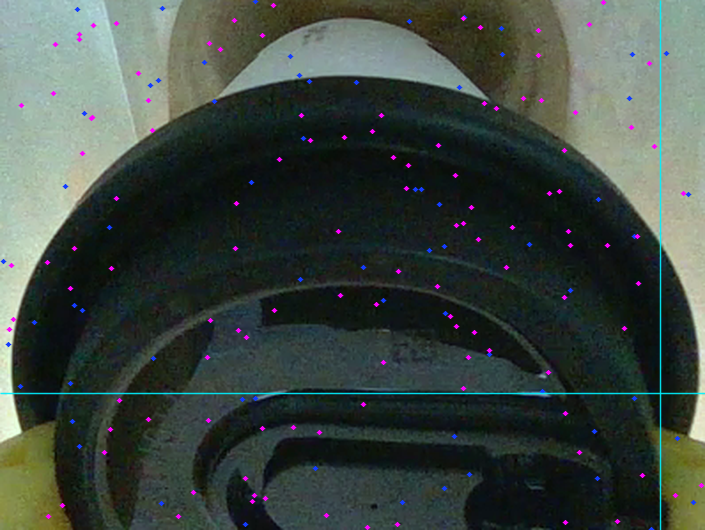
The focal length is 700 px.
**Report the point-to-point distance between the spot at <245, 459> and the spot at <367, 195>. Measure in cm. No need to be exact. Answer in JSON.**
{"result_cm": 3}

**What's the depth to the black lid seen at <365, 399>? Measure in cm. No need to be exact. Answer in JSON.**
{"result_cm": 8}

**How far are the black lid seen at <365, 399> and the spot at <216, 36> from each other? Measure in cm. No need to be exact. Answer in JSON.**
{"result_cm": 13}

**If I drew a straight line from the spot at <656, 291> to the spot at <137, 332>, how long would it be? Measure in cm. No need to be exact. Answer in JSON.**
{"result_cm": 6}

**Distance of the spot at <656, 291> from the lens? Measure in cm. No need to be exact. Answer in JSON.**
{"result_cm": 8}

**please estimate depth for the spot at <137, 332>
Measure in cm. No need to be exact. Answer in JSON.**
{"result_cm": 7}

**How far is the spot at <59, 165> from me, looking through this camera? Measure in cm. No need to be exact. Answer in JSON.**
{"result_cm": 23}

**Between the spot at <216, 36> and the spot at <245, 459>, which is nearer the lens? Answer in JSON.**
{"result": "spot at <245, 459>"}

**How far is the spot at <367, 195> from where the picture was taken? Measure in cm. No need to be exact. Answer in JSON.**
{"result_cm": 7}

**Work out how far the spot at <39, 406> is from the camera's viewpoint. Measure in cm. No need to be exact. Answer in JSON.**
{"result_cm": 9}

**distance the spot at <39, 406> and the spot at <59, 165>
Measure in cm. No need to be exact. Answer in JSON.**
{"result_cm": 16}

